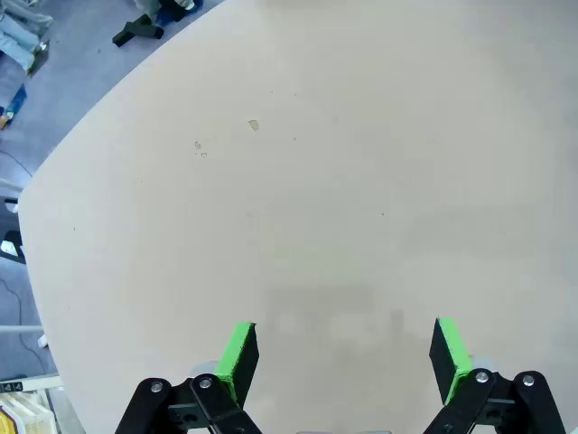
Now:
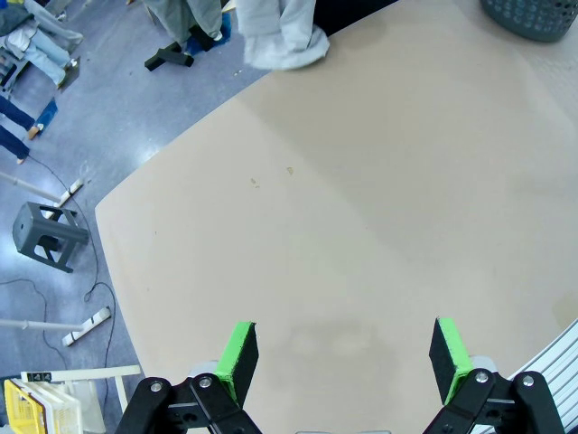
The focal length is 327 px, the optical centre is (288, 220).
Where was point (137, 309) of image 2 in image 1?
[60, 335]
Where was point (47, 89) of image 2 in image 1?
[18, 77]
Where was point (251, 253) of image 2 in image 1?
[195, 259]
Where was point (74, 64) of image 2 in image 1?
[44, 48]
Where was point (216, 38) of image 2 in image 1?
[187, 7]
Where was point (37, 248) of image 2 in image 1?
[4, 244]
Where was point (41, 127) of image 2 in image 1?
[10, 115]
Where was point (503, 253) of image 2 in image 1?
out of view
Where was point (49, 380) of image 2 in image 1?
[20, 390]
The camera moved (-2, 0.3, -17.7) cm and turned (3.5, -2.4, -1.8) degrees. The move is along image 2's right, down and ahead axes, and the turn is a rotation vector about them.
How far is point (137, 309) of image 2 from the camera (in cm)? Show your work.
Same point in image 1: (60, 335)
Lens distortion: too large to triangulate
Depth ≈ 49.7 cm
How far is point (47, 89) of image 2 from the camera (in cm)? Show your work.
Same point in image 1: (18, 77)
Lens distortion: too large to triangulate
Depth ≈ 255.8 cm
